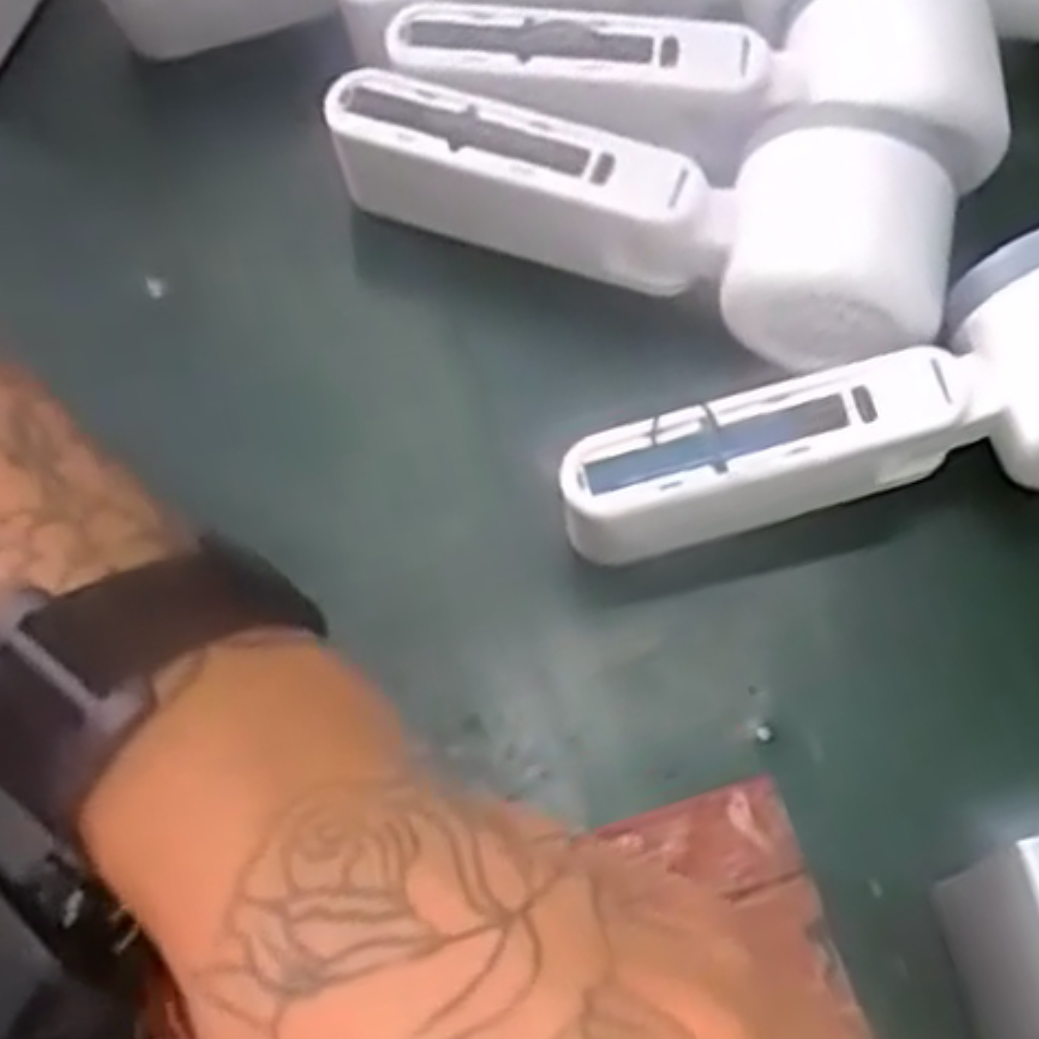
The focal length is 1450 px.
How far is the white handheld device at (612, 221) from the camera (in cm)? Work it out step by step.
Endpoints: (344, 187), (949, 260)
True size ≈ 16.3 cm
Size in pixels = √((949 - 344)² + (260 - 187)²) = 609 px
Distance = focal length × true size / size in pixels = 1450 × 16.3 / 609 = 38.8 cm
